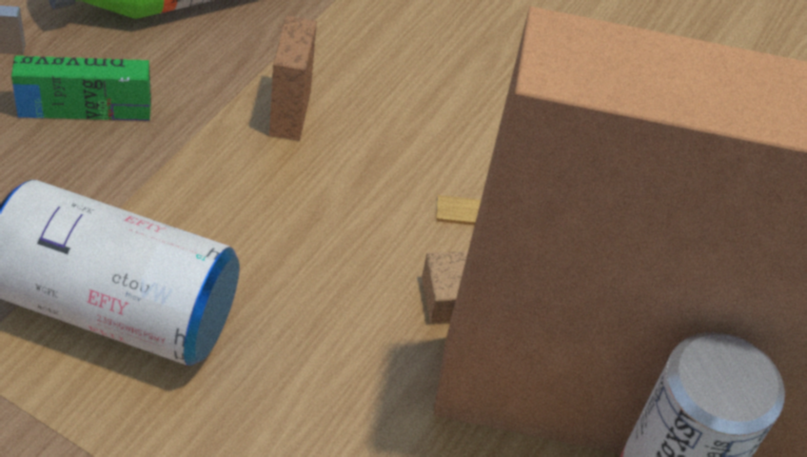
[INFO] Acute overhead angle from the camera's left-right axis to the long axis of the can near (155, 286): 19 degrees
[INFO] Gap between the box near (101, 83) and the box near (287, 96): 7 centimetres
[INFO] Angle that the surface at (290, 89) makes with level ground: 90 degrees
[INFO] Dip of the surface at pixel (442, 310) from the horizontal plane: 90 degrees
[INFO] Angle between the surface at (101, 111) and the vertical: 0 degrees
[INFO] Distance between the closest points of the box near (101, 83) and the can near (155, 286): 9 centimetres
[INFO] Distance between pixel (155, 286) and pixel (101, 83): 18 centimetres
